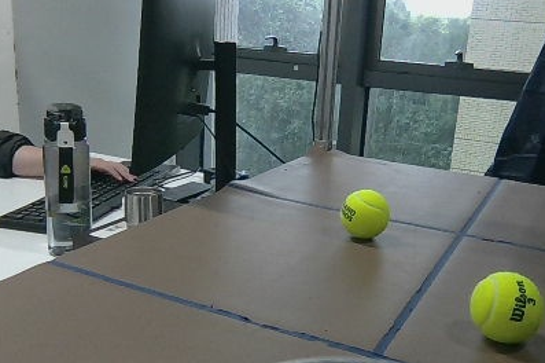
**Question:** Could you tell me the width of the tennis ball at [507, 305] (mm)? A rough figure will do. Use a full sentence.
**Answer:** Width-wise, the tennis ball at [507, 305] comes in at 67 mm.

**Question:** How far off is the tennis ball at [507, 305] from whoever took this picture (mm)? A rough figure will do. Use a full sentence.
**Answer:** Looking through the camera, the tennis ball at [507, 305] is about 593 mm away.

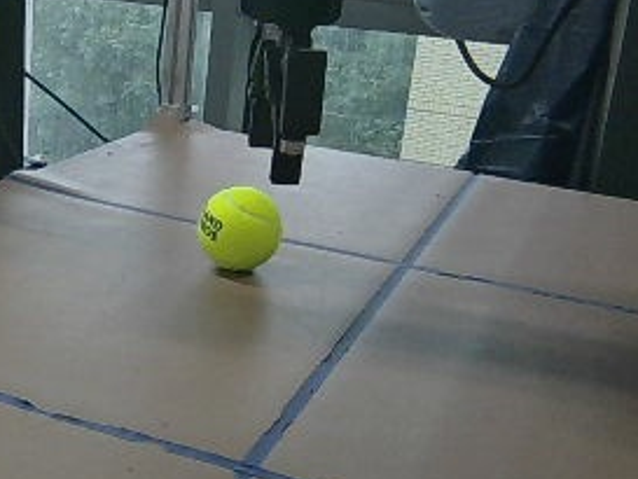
**Question:** How far off is the tennis ball from whoever took this picture (mm)? A rough figure will do. Use a full sentence.
**Answer:** Looking through the camera, the tennis ball is about 851 mm away.

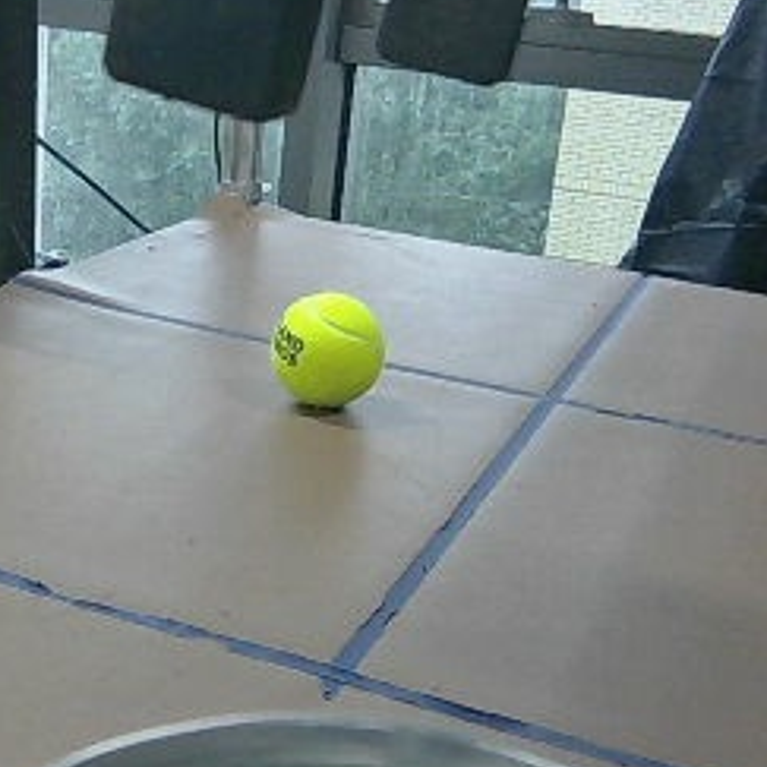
**Question:** How far off is the tennis ball from whoever took this picture (mm)? A rough figure will do. Use a full sentence.
**Answer:** Looking through the camera, the tennis ball is about 850 mm away.

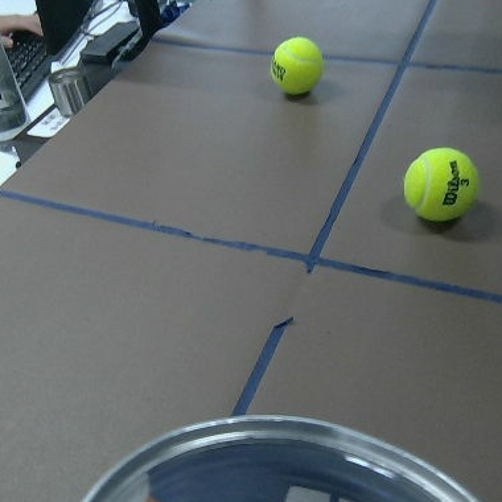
**Question:** How far off is the tennis ball at [440, 181] from whoever took this picture (mm)? A rough figure will do. Use a full sentence.
**Answer:** Looking through the camera, the tennis ball at [440, 181] is about 564 mm away.

